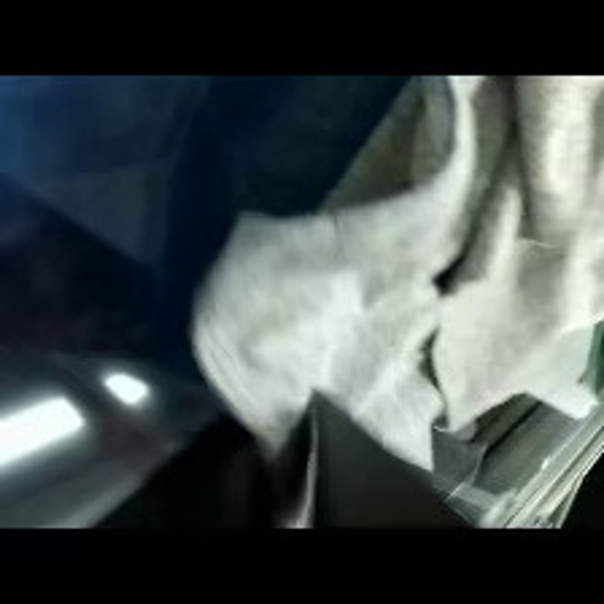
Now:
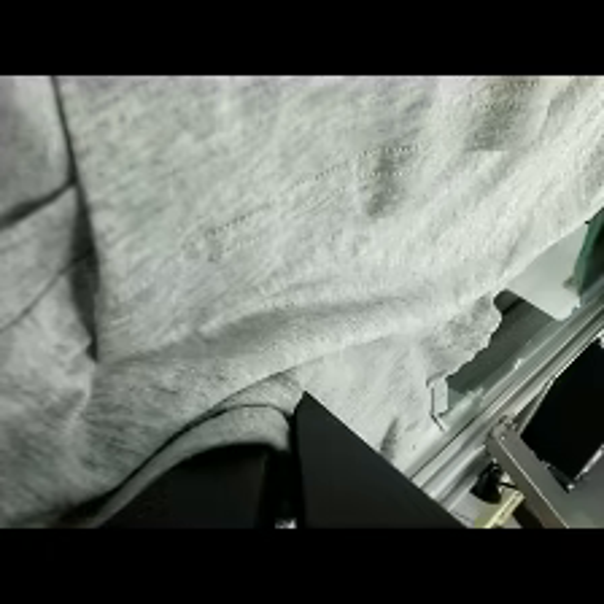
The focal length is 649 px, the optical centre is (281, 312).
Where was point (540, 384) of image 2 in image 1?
[568, 483]
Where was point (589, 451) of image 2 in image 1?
out of view
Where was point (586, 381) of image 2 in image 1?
out of view
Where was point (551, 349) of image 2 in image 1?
[575, 448]
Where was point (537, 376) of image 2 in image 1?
[566, 475]
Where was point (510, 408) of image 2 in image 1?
[543, 508]
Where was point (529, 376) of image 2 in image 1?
[558, 475]
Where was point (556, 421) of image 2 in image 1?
[589, 520]
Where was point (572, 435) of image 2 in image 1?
out of view
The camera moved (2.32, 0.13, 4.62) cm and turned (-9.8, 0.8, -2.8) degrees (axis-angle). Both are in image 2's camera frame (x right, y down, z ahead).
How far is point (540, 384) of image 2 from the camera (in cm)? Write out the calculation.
In image 1: (568, 483)
Lens distortion: small
Corrected for the turn = (568, 483) rotated by (9.8, -0.8, 2.8) degrees = (543, 381)
Parallax in x = 543 − 540 = 3 px, too small to triangulate
Depth ≈ 61.6 cm
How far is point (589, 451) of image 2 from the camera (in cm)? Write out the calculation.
In image 1: out of view, so can't triangulate
Depth ≈ 66.7 cm
